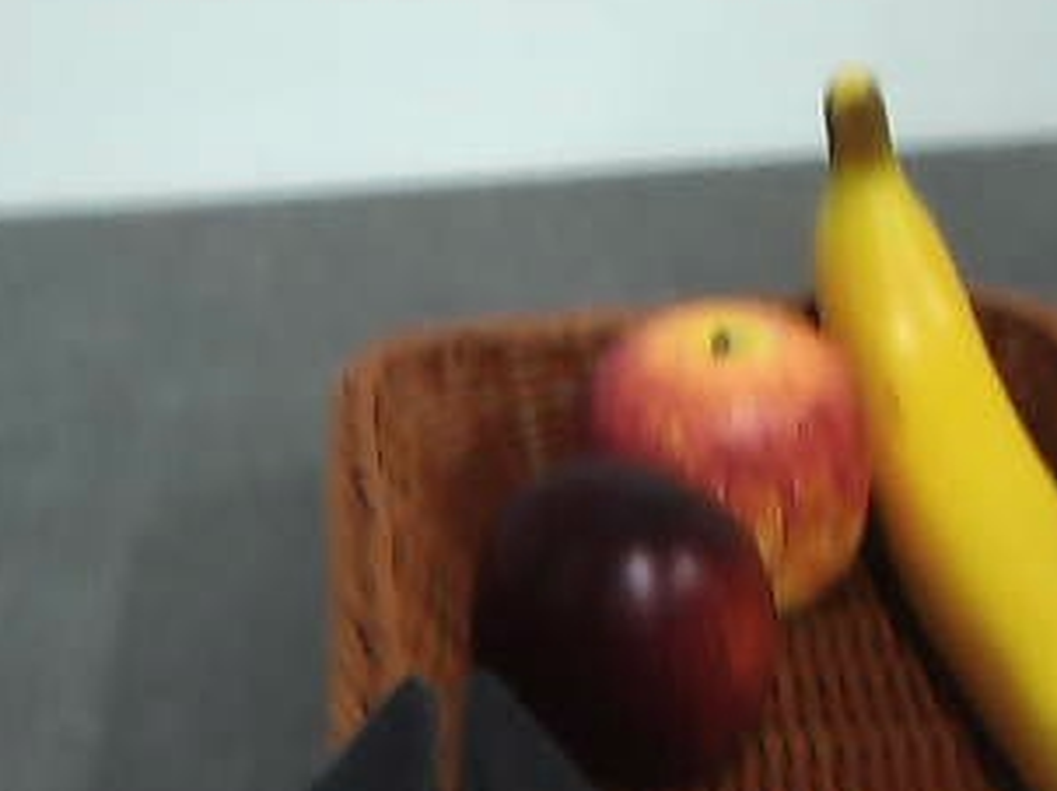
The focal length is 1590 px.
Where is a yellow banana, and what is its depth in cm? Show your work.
Position in the image: (995, 491)
Endpoints: (888, 541), (1042, 457)
Span in the image = sqrt((1042 - 888)^2 + (541 - 457)^2) = 175 px
True span: about 3.9 cm
Depth = focal length * true span / span in the image = 1590 * 3.9 / 175 = 35.4 cm
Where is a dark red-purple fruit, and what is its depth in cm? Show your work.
Position in the image: (631, 617)
Endpoints: (514, 500), (752, 738)
Span in the image = sqrt((752 - 514)^2 + (738 - 500)^2) = 337 px
True span: about 6.8 cm
Depth = focal length * true span / span in the image = 1590 * 6.8 / 337 = 32.1 cm
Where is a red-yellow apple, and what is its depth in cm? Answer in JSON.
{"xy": [736, 432], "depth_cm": 35.2}
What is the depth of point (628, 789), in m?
0.328
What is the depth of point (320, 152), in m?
0.716
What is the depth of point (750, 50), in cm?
71.2
